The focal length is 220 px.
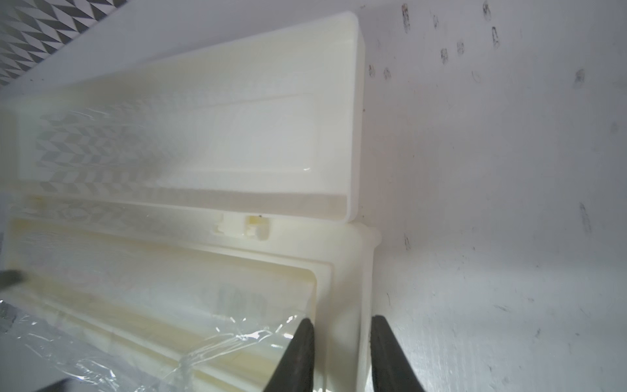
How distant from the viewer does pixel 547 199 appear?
0.415 ft

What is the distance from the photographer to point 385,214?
0.155m

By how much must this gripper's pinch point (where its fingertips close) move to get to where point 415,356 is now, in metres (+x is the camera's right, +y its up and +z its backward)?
(0.058, -0.046, -0.051)

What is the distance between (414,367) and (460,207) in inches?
4.06

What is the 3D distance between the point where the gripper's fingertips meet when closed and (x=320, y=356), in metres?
0.025

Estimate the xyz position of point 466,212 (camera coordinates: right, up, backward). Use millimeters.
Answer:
(93, -7, -140)

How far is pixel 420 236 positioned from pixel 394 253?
20 millimetres

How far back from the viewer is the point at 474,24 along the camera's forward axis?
0.478 feet

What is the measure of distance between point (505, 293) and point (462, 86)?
0.124m

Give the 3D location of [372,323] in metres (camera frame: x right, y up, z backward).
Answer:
(0.022, -0.048, -0.092)

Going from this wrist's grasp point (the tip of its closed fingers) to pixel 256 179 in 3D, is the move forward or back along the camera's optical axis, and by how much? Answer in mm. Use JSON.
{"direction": "forward", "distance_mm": 34}

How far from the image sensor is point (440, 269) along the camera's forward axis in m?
0.142

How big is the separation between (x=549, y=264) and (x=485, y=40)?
13.4 centimetres

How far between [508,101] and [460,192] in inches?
2.32

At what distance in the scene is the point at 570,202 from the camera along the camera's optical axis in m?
0.123

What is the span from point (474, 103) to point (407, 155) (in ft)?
0.165

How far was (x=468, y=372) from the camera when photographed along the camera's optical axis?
0.441ft

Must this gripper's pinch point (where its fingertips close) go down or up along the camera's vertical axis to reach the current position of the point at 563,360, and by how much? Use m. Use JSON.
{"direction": "down", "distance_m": 0.031}

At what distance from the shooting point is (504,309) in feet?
0.426

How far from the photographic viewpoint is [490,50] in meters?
0.141

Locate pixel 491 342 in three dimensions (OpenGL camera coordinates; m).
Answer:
(0.103, -0.079, -0.131)

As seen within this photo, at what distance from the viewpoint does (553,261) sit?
0.124m
